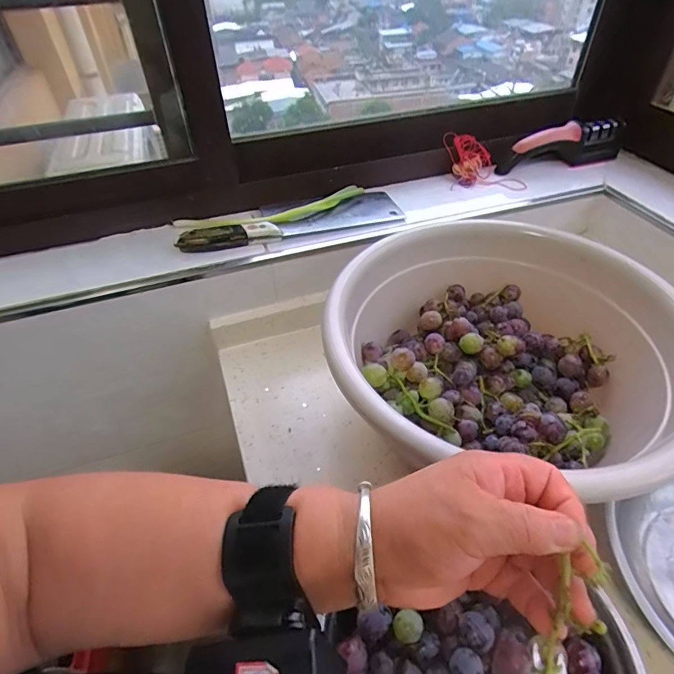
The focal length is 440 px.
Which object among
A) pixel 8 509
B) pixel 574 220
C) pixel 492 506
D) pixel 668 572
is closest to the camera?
pixel 492 506

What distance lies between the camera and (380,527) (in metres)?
0.204

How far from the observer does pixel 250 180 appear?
610mm

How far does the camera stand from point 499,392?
48.3 centimetres

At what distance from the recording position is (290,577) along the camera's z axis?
211 mm

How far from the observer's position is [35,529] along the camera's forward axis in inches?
8.62

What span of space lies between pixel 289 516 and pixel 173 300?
38.1cm

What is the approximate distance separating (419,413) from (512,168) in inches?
18.18

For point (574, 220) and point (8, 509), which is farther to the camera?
point (574, 220)

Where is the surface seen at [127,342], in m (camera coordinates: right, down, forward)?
(-0.256, 0.007, 0.540)

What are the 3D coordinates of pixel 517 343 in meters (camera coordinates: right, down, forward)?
(0.199, 0.007, 0.484)

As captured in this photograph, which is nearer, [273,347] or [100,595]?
[100,595]

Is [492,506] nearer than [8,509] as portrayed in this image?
Yes

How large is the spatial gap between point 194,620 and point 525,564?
0.175m

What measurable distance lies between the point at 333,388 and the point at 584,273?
12.89 inches

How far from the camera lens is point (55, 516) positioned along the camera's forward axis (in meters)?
0.219

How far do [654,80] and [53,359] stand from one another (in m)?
0.924

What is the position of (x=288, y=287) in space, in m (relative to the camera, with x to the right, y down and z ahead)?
(-0.064, -0.066, 0.586)

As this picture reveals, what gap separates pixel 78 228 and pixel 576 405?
627 millimetres

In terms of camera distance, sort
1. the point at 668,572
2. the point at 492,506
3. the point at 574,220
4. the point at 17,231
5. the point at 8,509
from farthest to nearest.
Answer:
the point at 574,220
the point at 17,231
the point at 668,572
the point at 8,509
the point at 492,506

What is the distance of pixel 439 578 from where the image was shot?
0.195 meters

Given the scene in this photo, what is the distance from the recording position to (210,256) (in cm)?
55.1

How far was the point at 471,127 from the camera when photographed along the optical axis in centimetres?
67.8
